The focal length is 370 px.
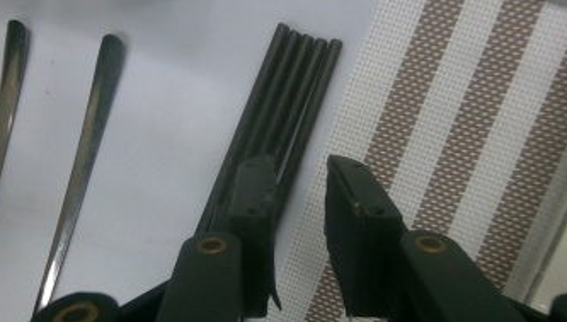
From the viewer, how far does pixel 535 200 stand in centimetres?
12.1

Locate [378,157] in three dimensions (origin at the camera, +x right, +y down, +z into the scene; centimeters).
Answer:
(3.2, -0.1, 12.8)

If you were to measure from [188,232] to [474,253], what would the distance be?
10.0 centimetres

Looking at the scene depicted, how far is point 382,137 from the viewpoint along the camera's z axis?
0.418ft

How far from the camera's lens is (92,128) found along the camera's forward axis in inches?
5.61

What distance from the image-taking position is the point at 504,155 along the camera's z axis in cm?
12.2

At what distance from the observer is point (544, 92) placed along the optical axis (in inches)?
4.71

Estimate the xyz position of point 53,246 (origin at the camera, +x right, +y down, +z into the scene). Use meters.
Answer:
(-0.094, 0.035, 0.147)

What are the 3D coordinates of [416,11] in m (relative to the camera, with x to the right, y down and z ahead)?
(0.044, -0.050, 0.124)

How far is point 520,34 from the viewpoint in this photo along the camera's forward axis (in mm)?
120

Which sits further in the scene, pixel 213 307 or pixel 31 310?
pixel 31 310

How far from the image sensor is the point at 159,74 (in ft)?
0.45

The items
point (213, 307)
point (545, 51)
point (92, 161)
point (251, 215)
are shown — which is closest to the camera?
point (213, 307)

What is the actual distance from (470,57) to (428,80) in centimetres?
1.5

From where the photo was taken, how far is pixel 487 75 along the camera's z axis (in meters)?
0.12

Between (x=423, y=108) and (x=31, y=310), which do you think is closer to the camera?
(x=423, y=108)

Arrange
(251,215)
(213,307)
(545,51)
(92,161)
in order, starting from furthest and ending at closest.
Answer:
(92,161) → (545,51) → (251,215) → (213,307)

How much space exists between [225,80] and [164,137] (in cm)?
3.2

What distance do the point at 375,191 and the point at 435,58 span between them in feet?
0.21

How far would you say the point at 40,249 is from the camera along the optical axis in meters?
0.15

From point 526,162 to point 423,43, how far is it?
0.05 m

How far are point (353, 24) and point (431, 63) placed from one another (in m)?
0.03

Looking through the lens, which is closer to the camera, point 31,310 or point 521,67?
point 521,67
